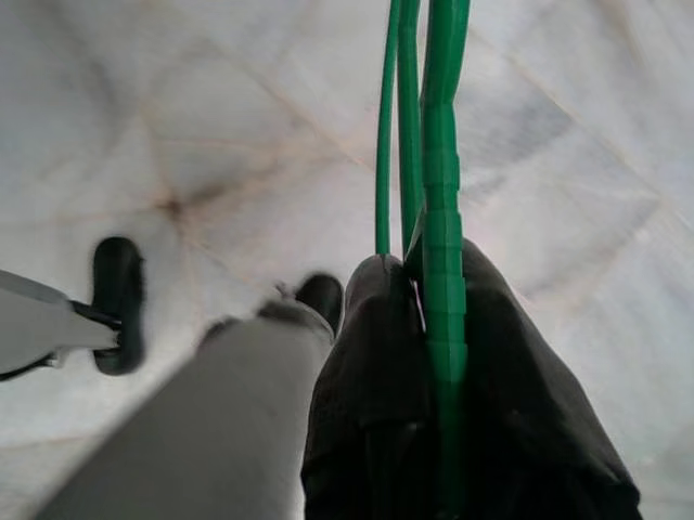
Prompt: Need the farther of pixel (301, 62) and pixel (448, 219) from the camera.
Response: pixel (301, 62)

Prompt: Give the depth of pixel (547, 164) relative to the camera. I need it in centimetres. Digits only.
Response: 63.2

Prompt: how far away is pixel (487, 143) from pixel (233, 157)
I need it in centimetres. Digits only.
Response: 35.8

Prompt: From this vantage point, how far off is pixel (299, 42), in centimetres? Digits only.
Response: 60.3

